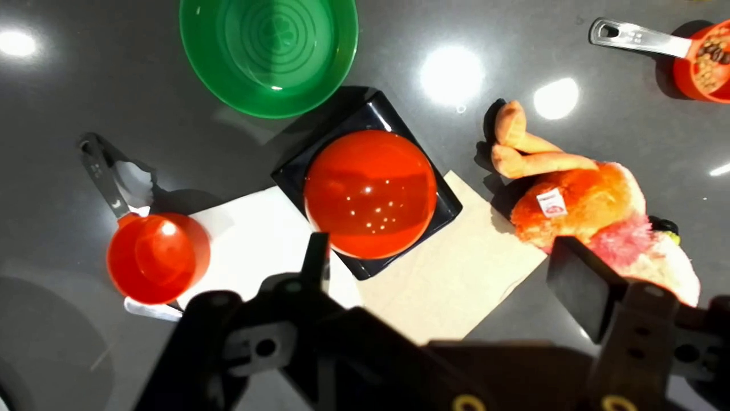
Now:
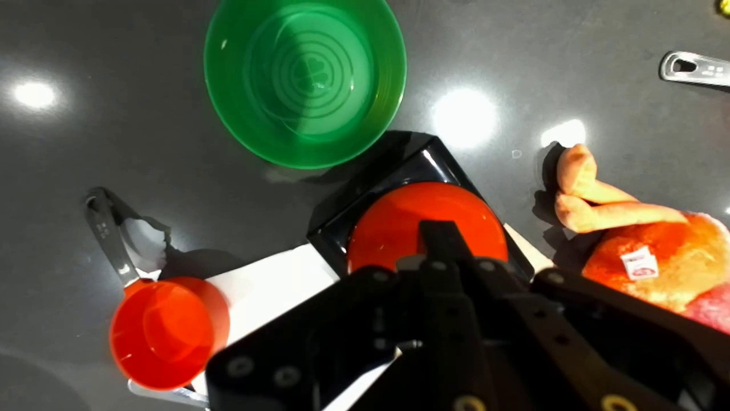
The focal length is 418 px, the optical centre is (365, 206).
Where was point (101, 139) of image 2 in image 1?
[90, 89]
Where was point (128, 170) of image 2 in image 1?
[116, 117]
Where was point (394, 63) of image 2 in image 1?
[348, 24]
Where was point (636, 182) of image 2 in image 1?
[566, 136]
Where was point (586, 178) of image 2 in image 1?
[517, 130]
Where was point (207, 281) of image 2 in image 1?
[190, 216]
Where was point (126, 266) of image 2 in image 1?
[119, 201]
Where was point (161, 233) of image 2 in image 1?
[148, 174]
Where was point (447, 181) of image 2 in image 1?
[389, 130]
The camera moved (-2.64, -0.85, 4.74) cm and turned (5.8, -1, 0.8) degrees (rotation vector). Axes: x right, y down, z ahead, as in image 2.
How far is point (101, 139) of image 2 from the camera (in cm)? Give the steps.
In image 1: (90, 89)
Lens distortion: small
Without the rotation = (90, 89) rotated by (-5.8, 1, -0.8) degrees = (105, 138)
Parallax in x = 105 - 101 = 4 px, too small to triangulate
Depth by eye ≈ 29.9 cm
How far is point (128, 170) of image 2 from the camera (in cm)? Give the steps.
In image 1: (116, 117)
Lens distortion: small
Without the rotation = (116, 117) rotated by (-5.8, 1, -0.8) degrees = (129, 164)
Parallax in y = 164 - 170 = -6 px, too small to triangulate
Depth by eye ≈ 30.5 cm
